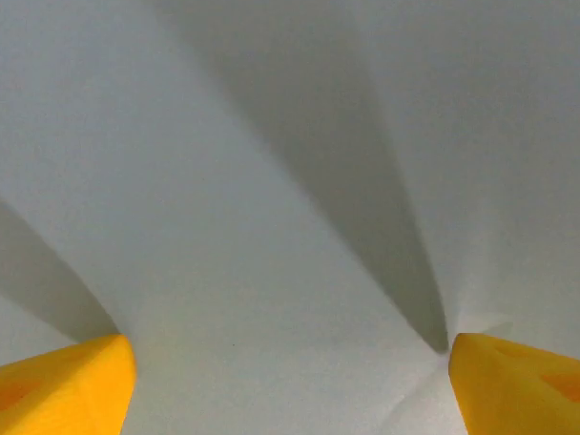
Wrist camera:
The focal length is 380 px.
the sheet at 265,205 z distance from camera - 8.5 cm
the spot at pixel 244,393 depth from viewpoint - 10.0 cm
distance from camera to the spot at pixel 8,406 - 6.1 cm
